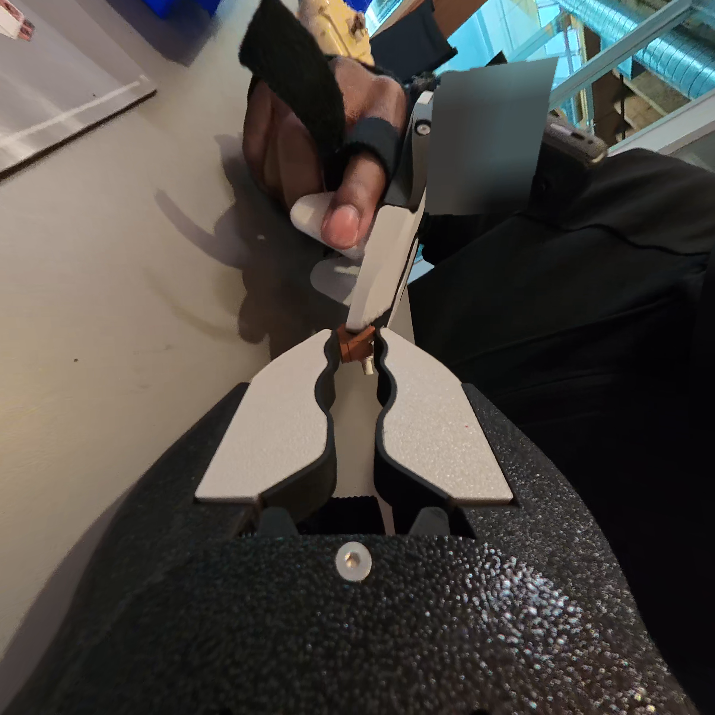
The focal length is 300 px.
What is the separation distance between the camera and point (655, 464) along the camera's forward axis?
0.19 m

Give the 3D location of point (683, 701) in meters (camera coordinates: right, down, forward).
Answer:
(0.043, 0.046, 0.040)

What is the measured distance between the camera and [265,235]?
0.628 ft

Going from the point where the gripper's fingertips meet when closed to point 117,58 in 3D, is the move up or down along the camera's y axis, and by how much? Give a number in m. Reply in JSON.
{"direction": "up", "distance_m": 0.133}

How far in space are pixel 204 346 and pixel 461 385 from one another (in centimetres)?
10.7

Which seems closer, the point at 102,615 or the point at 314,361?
the point at 102,615

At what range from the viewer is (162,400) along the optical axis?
0.11 metres

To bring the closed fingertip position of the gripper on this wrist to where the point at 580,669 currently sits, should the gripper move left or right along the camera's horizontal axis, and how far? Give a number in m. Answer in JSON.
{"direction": "right", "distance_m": 0.030}

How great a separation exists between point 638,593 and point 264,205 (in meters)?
0.33

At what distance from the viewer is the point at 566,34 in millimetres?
3554

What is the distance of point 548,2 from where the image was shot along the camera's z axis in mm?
3559

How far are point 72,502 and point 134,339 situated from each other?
55mm

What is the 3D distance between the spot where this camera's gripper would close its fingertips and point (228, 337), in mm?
61

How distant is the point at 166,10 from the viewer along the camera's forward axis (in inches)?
7.00

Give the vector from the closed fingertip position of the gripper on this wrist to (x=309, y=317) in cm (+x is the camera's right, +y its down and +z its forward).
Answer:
(-3.1, -1.6, 5.6)

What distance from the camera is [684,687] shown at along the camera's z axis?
15.5cm

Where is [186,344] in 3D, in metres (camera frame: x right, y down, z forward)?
(-0.072, -0.006, 0.126)

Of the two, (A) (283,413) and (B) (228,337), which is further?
(B) (228,337)

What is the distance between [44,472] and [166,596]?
0.07 m

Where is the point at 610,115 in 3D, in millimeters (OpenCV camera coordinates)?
(3044, -2914, 3614)

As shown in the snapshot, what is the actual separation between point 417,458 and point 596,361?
0.742 feet

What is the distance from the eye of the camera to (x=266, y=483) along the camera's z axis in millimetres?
65

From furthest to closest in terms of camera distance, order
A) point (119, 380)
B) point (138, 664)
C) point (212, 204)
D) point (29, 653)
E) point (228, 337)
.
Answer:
point (212, 204), point (228, 337), point (119, 380), point (29, 653), point (138, 664)

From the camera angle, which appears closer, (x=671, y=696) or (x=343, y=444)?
(x=671, y=696)

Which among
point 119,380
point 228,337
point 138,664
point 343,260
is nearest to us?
point 138,664

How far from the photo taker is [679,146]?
1.73m

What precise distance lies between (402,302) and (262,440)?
0.29 meters
